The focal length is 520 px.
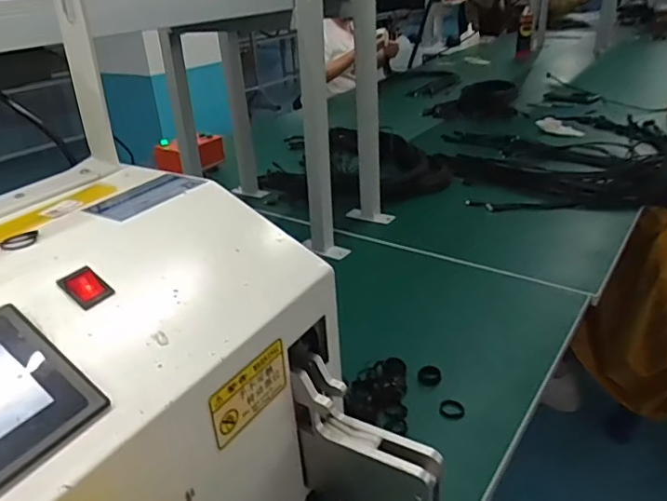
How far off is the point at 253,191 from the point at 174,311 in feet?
2.814

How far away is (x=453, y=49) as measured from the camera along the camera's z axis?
257.1cm

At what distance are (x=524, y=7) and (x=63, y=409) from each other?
2535mm

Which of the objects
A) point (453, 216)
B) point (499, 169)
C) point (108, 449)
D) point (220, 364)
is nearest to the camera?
point (108, 449)

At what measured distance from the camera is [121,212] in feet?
1.394

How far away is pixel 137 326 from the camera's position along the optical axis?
1.129 ft

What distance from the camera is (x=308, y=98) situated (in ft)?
2.695

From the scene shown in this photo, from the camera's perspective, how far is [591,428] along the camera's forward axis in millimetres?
1477

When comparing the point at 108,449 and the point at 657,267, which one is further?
the point at 657,267

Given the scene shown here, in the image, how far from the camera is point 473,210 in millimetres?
1060

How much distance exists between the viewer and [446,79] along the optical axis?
6.269 ft

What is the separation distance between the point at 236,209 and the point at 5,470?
26.8 centimetres

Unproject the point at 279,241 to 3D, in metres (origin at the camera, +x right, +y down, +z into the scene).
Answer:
(-0.047, -0.008, 0.443)

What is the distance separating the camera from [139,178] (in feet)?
1.638

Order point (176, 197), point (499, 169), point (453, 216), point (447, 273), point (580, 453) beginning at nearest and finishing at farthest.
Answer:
point (176, 197), point (447, 273), point (453, 216), point (499, 169), point (580, 453)

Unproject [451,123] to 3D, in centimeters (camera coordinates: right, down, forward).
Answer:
(32.6, -35.3, 147.1)

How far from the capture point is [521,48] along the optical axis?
237.8cm

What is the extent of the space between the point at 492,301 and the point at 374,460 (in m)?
0.517

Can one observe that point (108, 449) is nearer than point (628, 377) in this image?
Yes

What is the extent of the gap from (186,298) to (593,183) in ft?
3.029

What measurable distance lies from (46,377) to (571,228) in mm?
870

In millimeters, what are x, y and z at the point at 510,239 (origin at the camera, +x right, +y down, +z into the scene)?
(332, -20, 1008)

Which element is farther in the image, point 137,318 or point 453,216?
point 453,216
